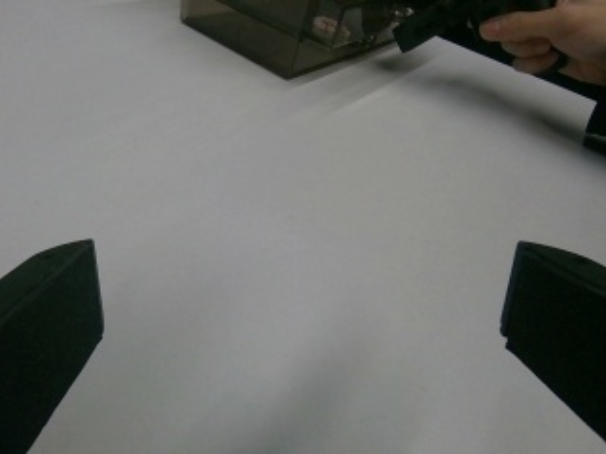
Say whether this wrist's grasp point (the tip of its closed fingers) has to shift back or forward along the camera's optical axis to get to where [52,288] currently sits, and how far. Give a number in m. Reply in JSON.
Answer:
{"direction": "back", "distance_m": 0.046}

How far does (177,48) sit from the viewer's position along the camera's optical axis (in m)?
0.340

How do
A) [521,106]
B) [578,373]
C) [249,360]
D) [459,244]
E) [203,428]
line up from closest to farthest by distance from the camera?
1. [578,373]
2. [203,428]
3. [249,360]
4. [459,244]
5. [521,106]

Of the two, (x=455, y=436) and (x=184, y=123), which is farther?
(x=184, y=123)

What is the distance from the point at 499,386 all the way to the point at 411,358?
0.039 m

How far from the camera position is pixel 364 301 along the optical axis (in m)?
0.198

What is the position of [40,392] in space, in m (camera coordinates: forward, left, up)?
(0.065, 0.044, -0.028)

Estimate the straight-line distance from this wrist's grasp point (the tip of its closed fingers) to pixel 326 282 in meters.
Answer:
0.090

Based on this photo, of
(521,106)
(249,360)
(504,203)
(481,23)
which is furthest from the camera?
(521,106)

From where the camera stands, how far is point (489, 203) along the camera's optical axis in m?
0.294

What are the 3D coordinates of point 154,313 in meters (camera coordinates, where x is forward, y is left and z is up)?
(0.161, 0.060, -0.035)

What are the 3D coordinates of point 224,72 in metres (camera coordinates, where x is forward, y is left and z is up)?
(0.331, 0.065, 0.127)

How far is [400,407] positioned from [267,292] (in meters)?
0.071

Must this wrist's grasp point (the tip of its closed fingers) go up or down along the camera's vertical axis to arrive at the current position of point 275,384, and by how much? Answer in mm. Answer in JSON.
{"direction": "down", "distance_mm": 54}

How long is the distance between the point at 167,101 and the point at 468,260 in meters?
0.218

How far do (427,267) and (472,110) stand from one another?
24.7 centimetres

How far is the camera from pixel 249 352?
16.2cm

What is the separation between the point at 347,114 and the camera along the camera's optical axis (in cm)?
33.5

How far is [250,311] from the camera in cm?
17.6

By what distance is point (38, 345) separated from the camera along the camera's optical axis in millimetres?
63

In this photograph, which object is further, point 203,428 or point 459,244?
point 459,244

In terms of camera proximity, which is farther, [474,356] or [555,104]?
[555,104]

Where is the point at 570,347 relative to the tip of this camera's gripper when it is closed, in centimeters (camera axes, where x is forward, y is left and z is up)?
(-3.5, -4.8, -1.5)

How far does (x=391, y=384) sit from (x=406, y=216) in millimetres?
114

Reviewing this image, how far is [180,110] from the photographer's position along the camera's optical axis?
0.273 meters

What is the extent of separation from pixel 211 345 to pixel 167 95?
0.641ft

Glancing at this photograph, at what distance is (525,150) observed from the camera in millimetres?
376
